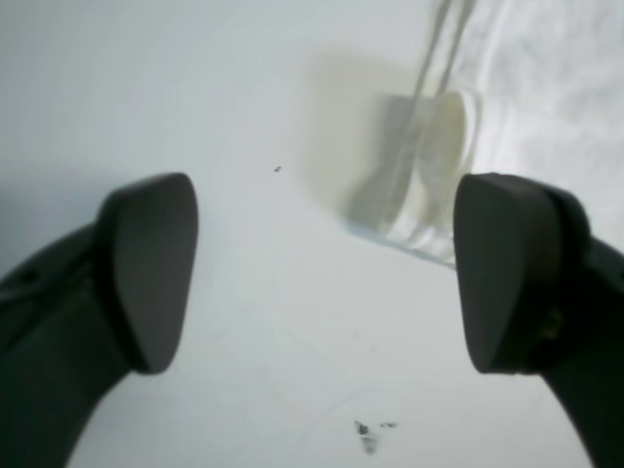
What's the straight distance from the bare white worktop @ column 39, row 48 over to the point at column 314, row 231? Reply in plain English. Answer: It's about 15.6 centimetres.
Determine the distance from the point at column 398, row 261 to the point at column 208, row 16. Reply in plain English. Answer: They're about 15.0 centimetres apart.
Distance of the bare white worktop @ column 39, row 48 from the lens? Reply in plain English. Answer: Approximately 22.6 centimetres.
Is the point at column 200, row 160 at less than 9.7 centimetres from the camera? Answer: no
